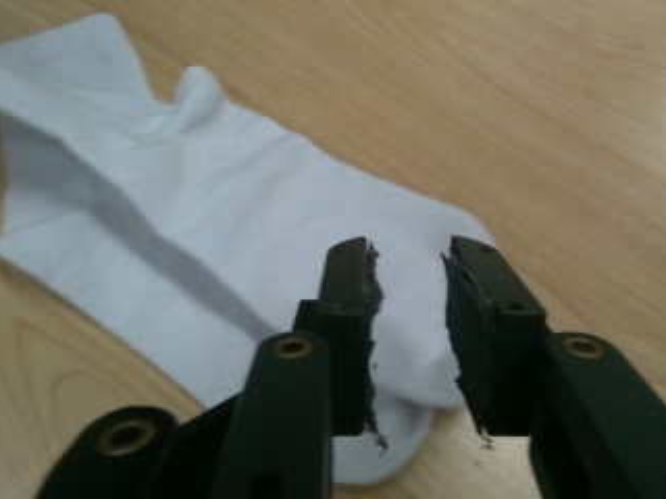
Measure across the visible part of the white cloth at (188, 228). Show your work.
Real size ≈ 11.3 cm
Endpoints: (126, 341), (254, 112)
Apparent size = sqrt((254 - 126)^2 + (341 - 112)^2) = 262 px
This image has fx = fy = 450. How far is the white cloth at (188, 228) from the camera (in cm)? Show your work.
Distance from the camera = focal length * real size / apparent size = 450 * 11.3 / 262 = 19.4 cm
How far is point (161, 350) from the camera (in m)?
0.157
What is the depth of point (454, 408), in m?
0.142
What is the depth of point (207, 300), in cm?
16.5
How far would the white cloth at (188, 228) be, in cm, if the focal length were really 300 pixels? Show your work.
Distance from the camera = focal length * real size / apparent size = 300 * 11.3 / 262 = 12.9 cm
